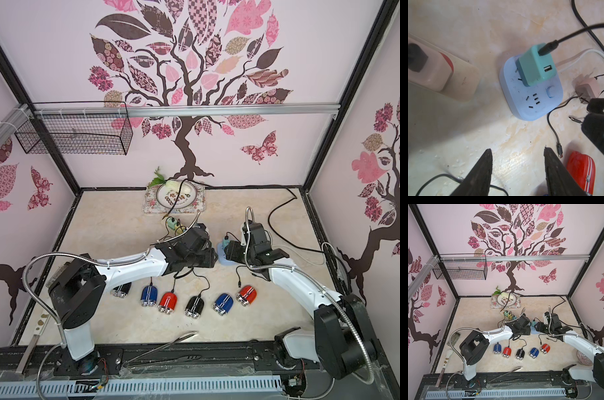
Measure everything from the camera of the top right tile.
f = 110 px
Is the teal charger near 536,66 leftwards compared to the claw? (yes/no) no
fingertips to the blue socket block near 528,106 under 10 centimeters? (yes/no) yes
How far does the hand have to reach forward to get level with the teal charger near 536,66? 2.4 inches
